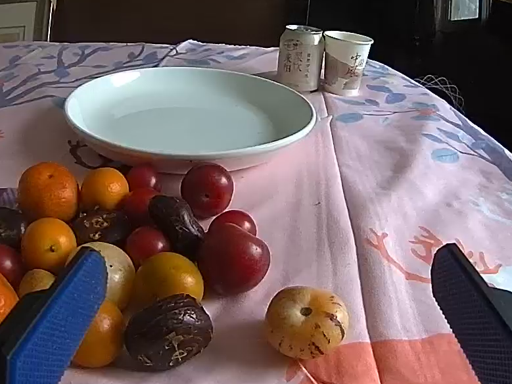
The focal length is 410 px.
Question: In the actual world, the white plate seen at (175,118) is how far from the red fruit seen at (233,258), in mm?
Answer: 250 mm

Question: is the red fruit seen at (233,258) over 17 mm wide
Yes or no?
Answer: yes

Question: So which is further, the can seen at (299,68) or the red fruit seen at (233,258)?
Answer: the can

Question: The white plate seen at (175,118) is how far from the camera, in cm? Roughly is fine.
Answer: 43 cm

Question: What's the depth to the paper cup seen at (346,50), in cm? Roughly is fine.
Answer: 55 cm

